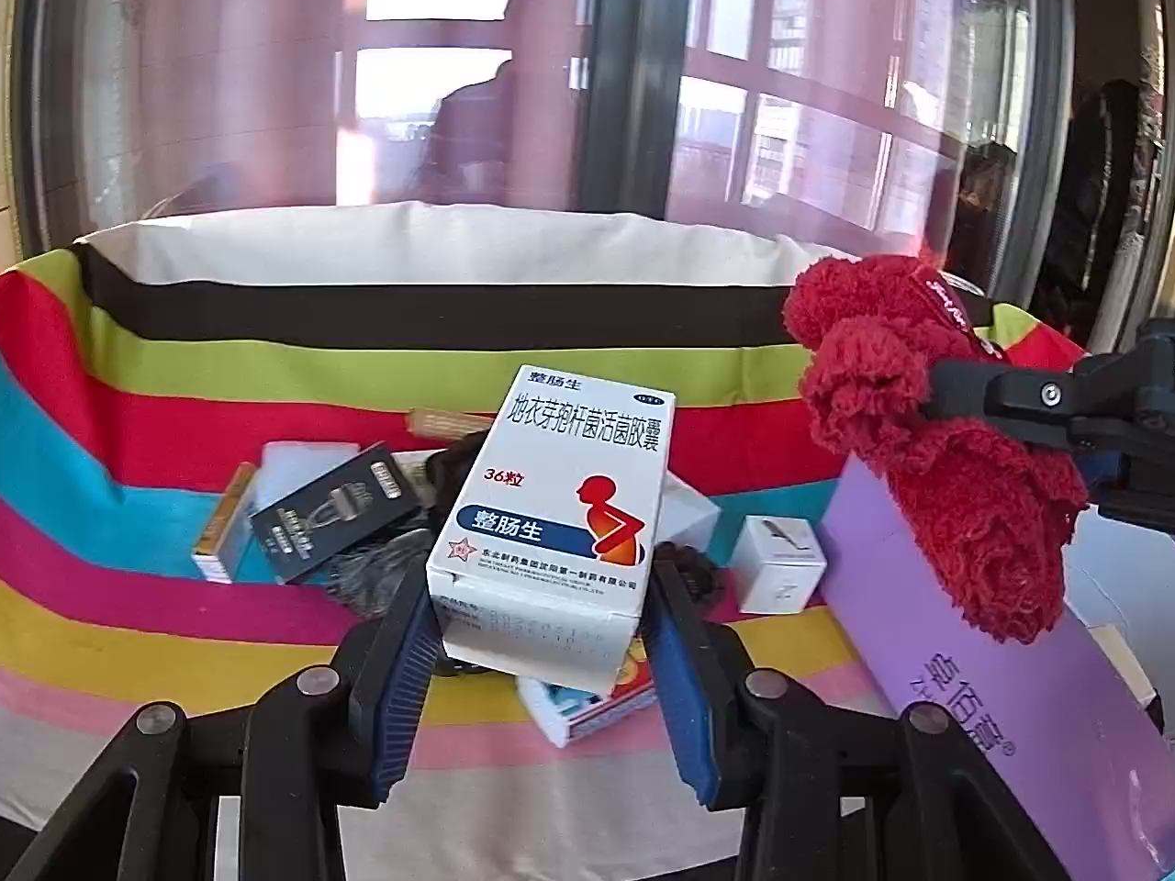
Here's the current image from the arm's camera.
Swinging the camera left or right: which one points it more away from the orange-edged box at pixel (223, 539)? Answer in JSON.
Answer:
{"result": "right"}
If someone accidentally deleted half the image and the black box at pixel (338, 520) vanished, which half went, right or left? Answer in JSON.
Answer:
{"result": "left"}
